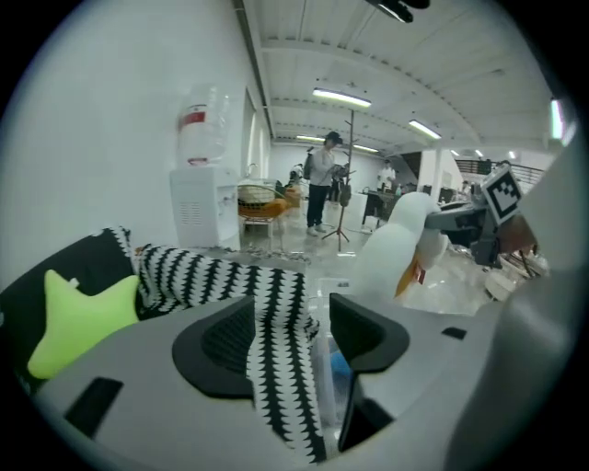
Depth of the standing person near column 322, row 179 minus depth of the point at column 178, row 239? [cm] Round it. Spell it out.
one hundred thirty centimetres
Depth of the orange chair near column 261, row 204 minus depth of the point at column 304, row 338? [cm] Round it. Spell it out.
seventy-seven centimetres
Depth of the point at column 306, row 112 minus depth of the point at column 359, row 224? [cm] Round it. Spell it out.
fifty-nine centimetres
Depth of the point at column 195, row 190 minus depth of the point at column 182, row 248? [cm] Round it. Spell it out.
twenty centimetres
